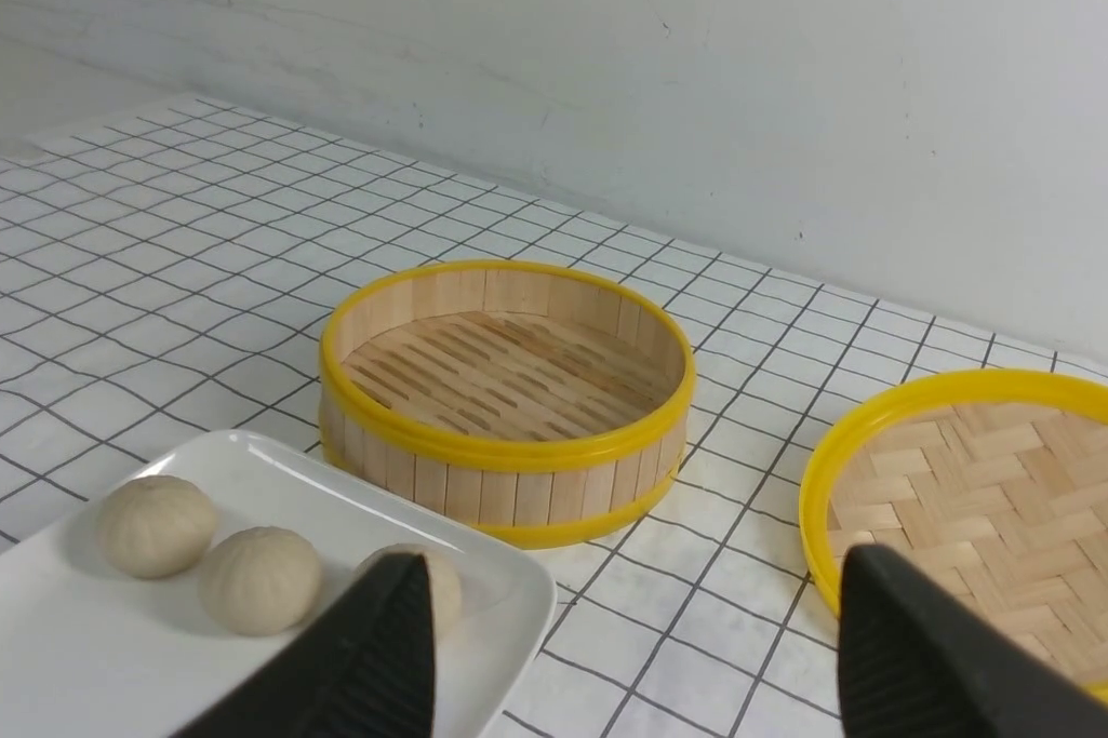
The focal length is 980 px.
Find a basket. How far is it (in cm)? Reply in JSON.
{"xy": [489, 480], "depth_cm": 49.7}
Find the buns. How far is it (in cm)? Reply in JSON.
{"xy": [156, 523], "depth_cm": 46.0}
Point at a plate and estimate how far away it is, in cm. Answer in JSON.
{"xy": [44, 652], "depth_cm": 42.8}
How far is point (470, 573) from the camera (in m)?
0.48
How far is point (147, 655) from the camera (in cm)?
43.2
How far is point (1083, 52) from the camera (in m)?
0.68
